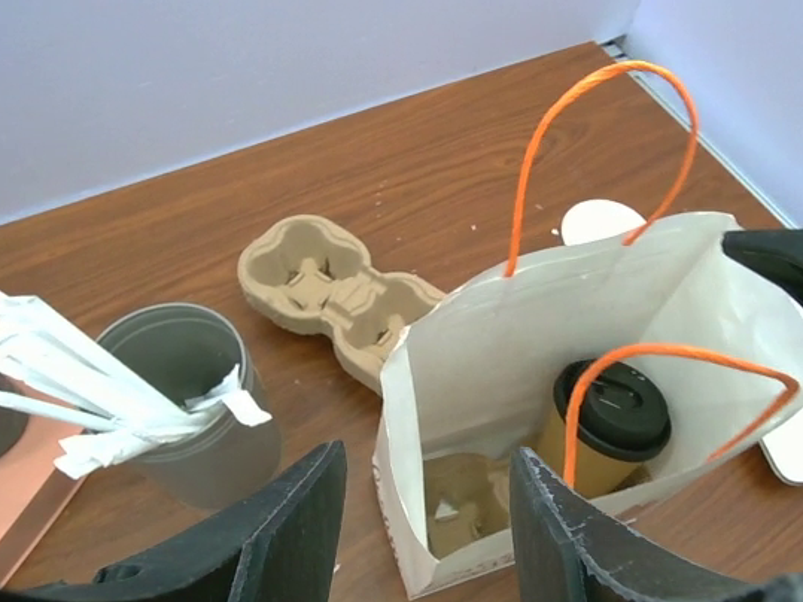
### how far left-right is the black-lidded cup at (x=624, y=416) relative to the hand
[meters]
0.125 meters to the right.

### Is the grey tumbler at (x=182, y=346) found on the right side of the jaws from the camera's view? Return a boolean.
False

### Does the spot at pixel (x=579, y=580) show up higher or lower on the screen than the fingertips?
Lower.

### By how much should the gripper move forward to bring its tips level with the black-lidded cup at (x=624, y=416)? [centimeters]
Around 15.9 centimeters.

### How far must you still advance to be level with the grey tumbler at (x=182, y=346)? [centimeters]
Around 22.0 centimeters.

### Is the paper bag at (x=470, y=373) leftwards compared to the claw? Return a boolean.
False

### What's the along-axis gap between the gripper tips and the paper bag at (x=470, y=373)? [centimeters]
Around 17.1 centimeters.

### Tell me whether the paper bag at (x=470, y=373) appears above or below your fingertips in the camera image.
Above.

